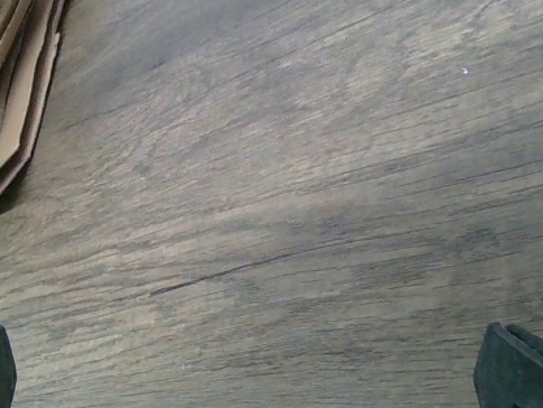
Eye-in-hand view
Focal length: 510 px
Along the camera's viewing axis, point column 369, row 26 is 9.4 in out.
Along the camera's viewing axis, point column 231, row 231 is 9.1 in out.
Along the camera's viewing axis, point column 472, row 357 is 6.3 in out.
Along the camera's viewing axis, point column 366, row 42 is 9.3 in out.
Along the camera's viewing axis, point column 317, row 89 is 9.4 in out.
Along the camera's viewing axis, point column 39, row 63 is 15.9 in out.
